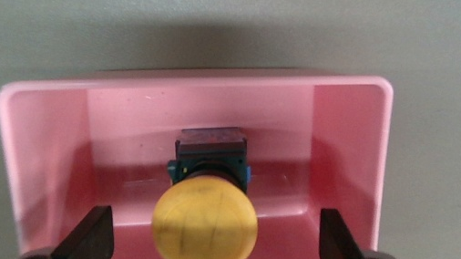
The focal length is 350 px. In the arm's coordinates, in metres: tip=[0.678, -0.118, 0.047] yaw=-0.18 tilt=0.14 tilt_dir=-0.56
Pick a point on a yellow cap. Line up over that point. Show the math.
Yellow cap: pixel (205, 219)
Going straight down, the gripper lands at: (219, 217)
Offset right in the image ≈ -0.008 m
Offset up in the image ≈ 0.021 m
Image right, in the arm's axes = (cos(yaw), sin(yaw)) = (cos(-0.18), sin(-0.18)) = (0.984, -0.179)
Image up, in the arm's axes = (-sin(yaw), cos(yaw)) = (0.179, 0.984)
Move = offset right × image right + offset up × image up = -0.008 × (0.984, -0.179) + 0.021 × (0.179, 0.984) = (-0.004, 0.022) m
Target = tip + move = (0.678, -0.118) + (-0.004, 0.022) = (0.674, -0.096) m
Distance to move = √((-0.004)² + 0.022²) = 0.022 m
Lined up to begin with (within 0.02 m)? 0.022 ≥ 0.02, so no
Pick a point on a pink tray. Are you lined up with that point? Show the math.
Pink tray: pixel (87, 141)
Going straight down, the gripper lands at: (219, 217)
Offset right in the image ≈ -0.067 m
Offset up in the image ≈ 0.028 m
Image right, in the arm's axes = (cos(yaw), sin(yaw)) = (cos(-0.18), sin(-0.18)) = (0.984, -0.179)
Image up, in the arm's axes = (-sin(yaw), cos(yaw)) = (0.179, 0.984)
Move = offset right × image right + offset up × image up = -0.067 × (0.984, -0.179) + 0.028 × (0.179, 0.984) = (-0.061, 0.040) m
Target = tip + move = (0.678, -0.118) + (-0.061, 0.040) = (0.617, -0.078) m
Distance to move = √((-0.061)² + 0.040²) = 0.073 m
Lined up (within 0.02 m)? 0.073 ≥ 0.02, so no
